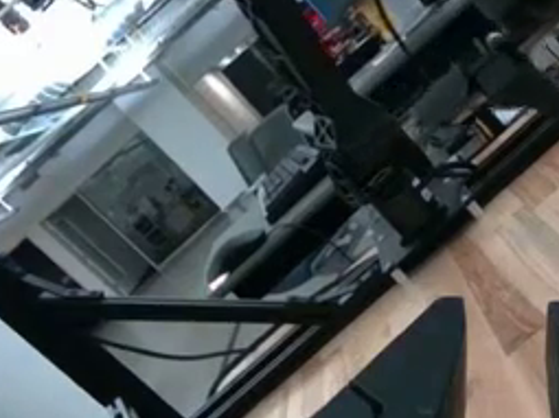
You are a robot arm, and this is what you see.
distance from camera to the spot at (198, 152)?
5128 millimetres
distance from camera to the spot at (503, 252)?
610 millimetres
distance from camera to the spot at (347, 20)?
1449 millimetres
distance from camera to the spot at (535, 416)?
395 millimetres
distance from camera to the spot at (555, 152)?
697 millimetres
distance from camera to the spot at (318, 47)?
682 millimetres
